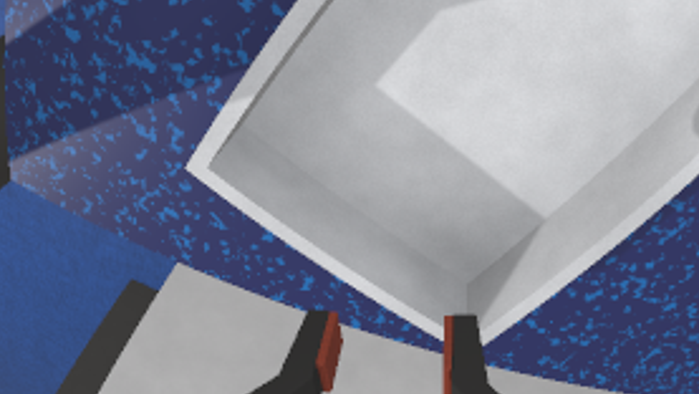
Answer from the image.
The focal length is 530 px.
Input: How far away from the viewer does the tray seen at 551,13 sit?
Output: About 6.0 inches.
Input: I'd like the distance from the camera to the point at 581,188.
Output: About 7.3 inches.
Input: I'd like the distance from the camera to the point at 422,79.
Output: About 6.9 inches.
Input: What depth would a depth sensor at the camera report for the point at 553,342?
Output: About 9.3 inches.
Input: As seen in the photo, which lies farther from the camera: the point at 664,66 or the point at 680,364?
Output: The point at 680,364.
Input: Of the point at 430,18 and the point at 500,243, which sits deeper in the scene?
Output: The point at 500,243.
